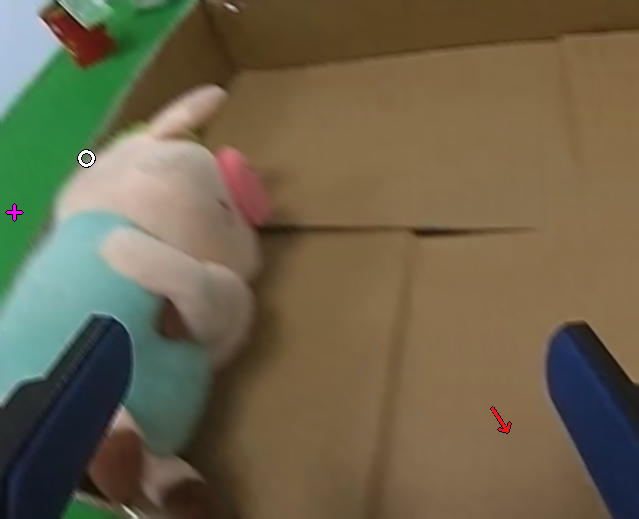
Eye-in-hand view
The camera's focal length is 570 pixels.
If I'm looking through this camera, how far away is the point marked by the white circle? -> 0.296 m.
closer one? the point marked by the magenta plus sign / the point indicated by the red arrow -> The point indicated by the red arrow.
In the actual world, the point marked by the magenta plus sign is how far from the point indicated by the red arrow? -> 0.432 m.
